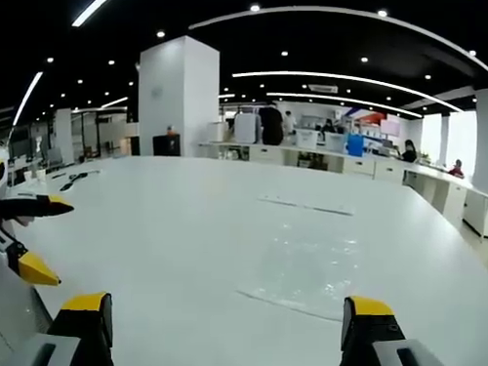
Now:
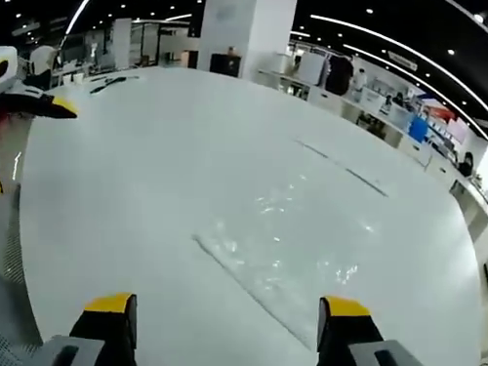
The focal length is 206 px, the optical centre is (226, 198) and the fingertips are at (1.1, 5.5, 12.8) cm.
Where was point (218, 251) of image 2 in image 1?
[258, 294]
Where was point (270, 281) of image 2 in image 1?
[303, 300]
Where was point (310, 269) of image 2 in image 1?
[324, 285]
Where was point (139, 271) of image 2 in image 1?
[210, 327]
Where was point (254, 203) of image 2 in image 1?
[262, 255]
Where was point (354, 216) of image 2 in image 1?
[337, 239]
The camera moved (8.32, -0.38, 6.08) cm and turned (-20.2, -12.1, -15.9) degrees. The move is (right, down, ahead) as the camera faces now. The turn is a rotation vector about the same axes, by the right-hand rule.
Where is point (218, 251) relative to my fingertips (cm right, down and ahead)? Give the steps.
Same point in image 1: (258, 294)
Lens distortion: small
Without the rotation = (258, 294) rotated by (20.2, 12.1, 15.9) degrees = (282, 228)
Parallax in x = 282 - 218 = 64 px
Pixels from centre = 282 - 226 = 56 px
Depth = (focal length × move right - pixels from centre × move ahead) / parallax = (206 × 8.32 - 56 × 6.08) / 64 = (1713.92 - 340.48) / 64 = 1373.44 / 64 = 21.5 cm
Right of the camera ≈ -0.9 cm
Down from the camera ≈ 5.7 cm
Offset = (right, down, depth) - fingertips = (-0.9, 5.7, 21.5) - (1.1, 5.5, 12.8) = (-2.0, 0.2, 8.7) cm
Between the fingers? no
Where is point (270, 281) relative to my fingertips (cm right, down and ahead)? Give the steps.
Same point in image 1: (303, 300)
Lens distortion: too large to triangulate
Depth ≈ 19.0 cm
Right of the camera ≈ 4.4 cm
Down from the camera ≈ 8.3 cm
Offset = (right, down, depth) - fingertips = (4.4, 8.3, 19.0) - (1.1, 5.5, 12.8) = (3.3, 2.8, 6.2) cm
Between the fingers? no
